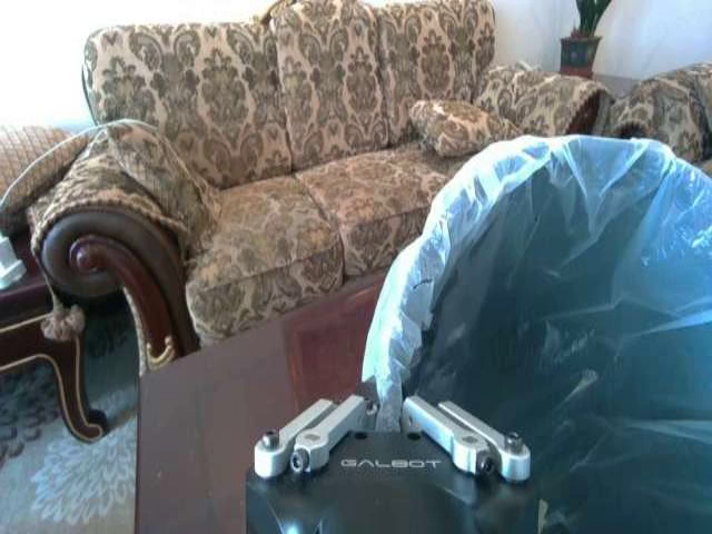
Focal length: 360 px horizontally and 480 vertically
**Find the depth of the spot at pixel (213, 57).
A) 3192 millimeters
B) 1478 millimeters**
B)

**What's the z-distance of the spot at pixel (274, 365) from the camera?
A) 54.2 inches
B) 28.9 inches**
B)

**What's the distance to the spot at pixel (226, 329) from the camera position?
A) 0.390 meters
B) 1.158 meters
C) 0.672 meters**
B)

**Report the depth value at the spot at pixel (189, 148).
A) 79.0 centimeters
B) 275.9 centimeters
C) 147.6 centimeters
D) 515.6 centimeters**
C)

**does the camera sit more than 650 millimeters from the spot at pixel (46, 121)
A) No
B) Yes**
B)

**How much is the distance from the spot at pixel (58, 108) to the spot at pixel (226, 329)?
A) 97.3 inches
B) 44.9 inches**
B)

